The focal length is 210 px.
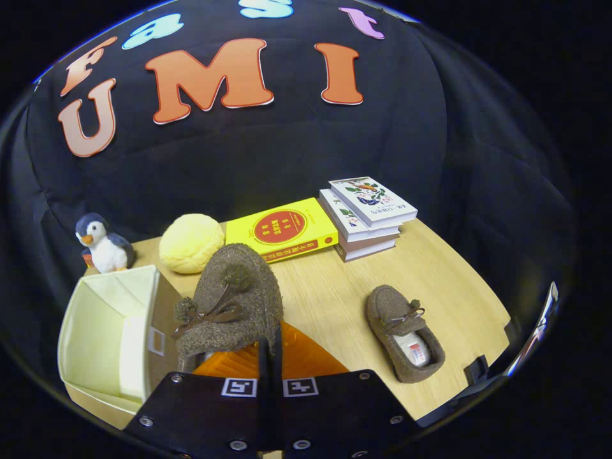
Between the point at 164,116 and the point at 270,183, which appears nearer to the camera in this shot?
the point at 164,116

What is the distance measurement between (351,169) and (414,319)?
0.630 meters

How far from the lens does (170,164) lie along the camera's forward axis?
520 mm

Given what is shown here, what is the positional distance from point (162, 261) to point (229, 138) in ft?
1.437

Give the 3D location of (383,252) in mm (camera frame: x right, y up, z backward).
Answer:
(206, -65, -524)

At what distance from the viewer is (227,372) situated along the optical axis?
6.7 centimetres

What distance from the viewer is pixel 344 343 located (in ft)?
1.004

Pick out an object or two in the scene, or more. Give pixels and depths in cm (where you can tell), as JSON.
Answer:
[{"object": "cream storage box", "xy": [97, 331]}, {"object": "yellow ball", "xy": [191, 242], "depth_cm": 39.2}, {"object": "wooden table", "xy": [444, 274], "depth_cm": 43.6}, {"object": "toy penguin", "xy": [103, 243], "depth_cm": 35.2}]

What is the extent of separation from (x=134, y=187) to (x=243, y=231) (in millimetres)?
447

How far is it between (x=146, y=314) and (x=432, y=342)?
40.0 cm

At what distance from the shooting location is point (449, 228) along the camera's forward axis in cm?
93.0

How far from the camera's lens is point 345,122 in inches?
24.57

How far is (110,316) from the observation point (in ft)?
0.787

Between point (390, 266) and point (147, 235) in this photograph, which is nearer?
point (390, 266)

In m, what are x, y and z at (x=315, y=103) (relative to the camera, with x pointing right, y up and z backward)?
(0.051, 0.457, -0.552)

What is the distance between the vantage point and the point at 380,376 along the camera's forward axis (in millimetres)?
240

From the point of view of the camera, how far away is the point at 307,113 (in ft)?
1.861
